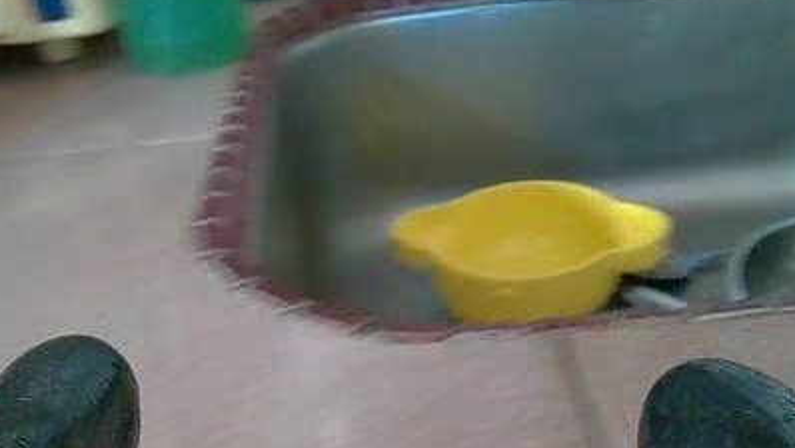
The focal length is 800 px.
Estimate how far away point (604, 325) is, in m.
0.200
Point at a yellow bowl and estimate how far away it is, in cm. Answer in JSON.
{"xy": [524, 251], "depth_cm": 43.7}
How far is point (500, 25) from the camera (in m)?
0.458
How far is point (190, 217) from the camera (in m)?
0.267
